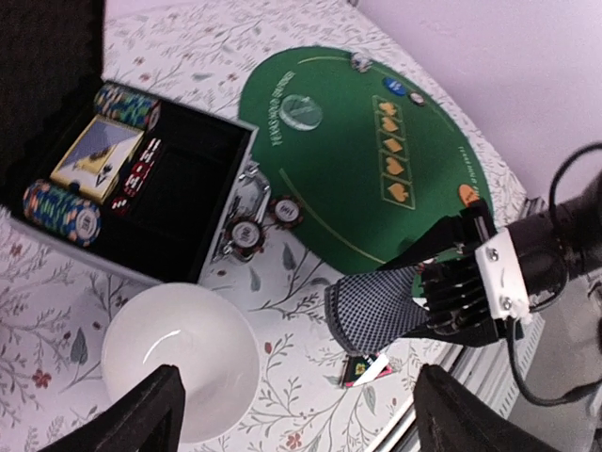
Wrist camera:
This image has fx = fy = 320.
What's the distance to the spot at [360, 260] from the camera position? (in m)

0.37 m

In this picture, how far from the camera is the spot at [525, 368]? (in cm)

39 cm

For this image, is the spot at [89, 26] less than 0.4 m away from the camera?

yes

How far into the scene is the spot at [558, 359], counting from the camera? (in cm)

44 cm

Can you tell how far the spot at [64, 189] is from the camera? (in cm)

25 cm

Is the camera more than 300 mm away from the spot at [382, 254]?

yes

